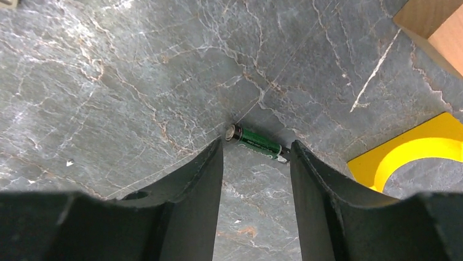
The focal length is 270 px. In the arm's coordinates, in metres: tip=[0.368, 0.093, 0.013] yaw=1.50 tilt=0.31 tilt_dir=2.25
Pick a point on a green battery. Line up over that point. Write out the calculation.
Green battery: pixel (252, 141)
Going straight down, the gripper lands at: (256, 144)
Error right in the image: about -0.002 m
Error up in the image: about 0.004 m
Image right, in the arm's axes = (cos(yaw), sin(yaw)) = (cos(1.50), sin(1.50)) = (0.071, 0.997)
Image up, in the arm's axes = (-sin(yaw), cos(yaw)) = (-0.997, 0.071)
Move = error right * image right + error up * image up = -0.002 * (0.071, 0.997) + 0.004 * (-0.997, 0.071) = (-0.004, -0.002) m
New position = tip + move = (0.368, 0.093) + (-0.004, -0.002) = (0.364, 0.091) m
Distance to move = sqrt((-0.004)^2 + (-0.002)^2) = 0.004 m
Lined up before moving (within 0.02 m)? 0.004 < 0.02, so yes
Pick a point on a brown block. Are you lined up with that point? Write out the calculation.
Brown block: pixel (449, 18)
Going straight down, the gripper lands at: (256, 144)
Error right in the image: about 0.073 m
Error up in the image: about 0.071 m
Image right, in the arm's axes = (cos(yaw), sin(yaw)) = (cos(1.50), sin(1.50)) = (0.071, 0.997)
Image up, in the arm's axes = (-sin(yaw), cos(yaw)) = (-0.997, 0.071)
Move = error right * image right + error up * image up = 0.073 * (0.071, 0.997) + 0.071 * (-0.997, 0.071) = (-0.066, 0.078) m
New position = tip + move = (0.368, 0.093) + (-0.066, 0.078) = (0.302, 0.171) m
Distance to move = sqrt((-0.066)^2 + 0.078^2) = 0.102 m
Lined up (within 0.02 m)? 0.102 >= 0.02, so no
